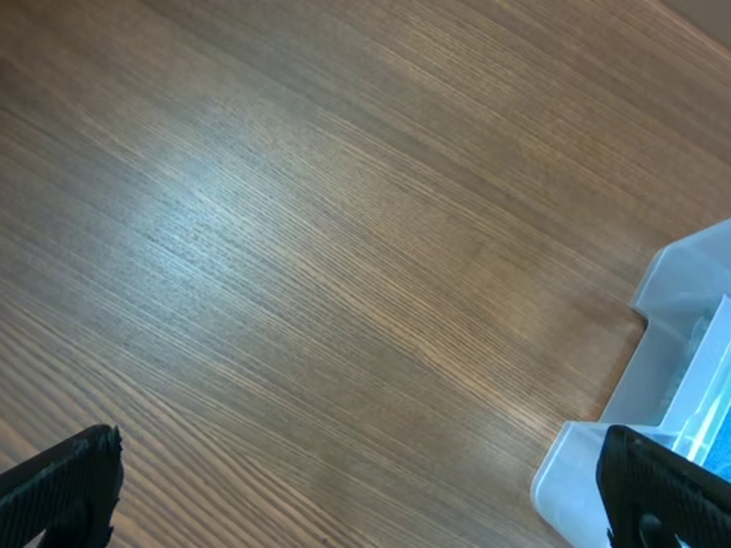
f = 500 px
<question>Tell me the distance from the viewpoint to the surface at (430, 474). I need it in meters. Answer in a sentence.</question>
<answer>I'd estimate 0.347 metres.</answer>
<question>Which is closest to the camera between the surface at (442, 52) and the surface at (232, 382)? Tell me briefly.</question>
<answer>Should be the surface at (232, 382).</answer>
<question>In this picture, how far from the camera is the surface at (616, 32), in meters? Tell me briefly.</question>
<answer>Somewhere near 0.423 metres.</answer>
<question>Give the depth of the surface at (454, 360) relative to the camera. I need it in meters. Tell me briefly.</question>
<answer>0.361 metres from the camera.</answer>
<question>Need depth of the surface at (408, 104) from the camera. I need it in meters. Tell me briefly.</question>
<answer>Maybe 0.389 metres.</answer>
